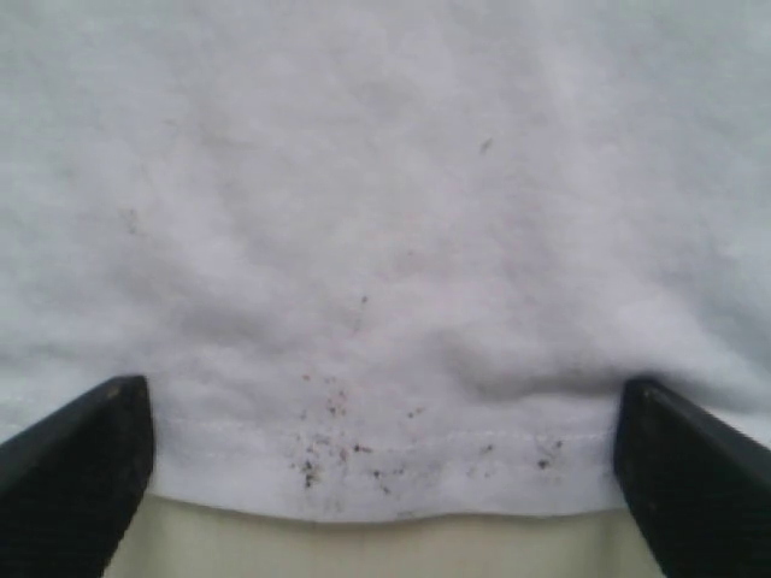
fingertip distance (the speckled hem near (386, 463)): 0.9 centimeters
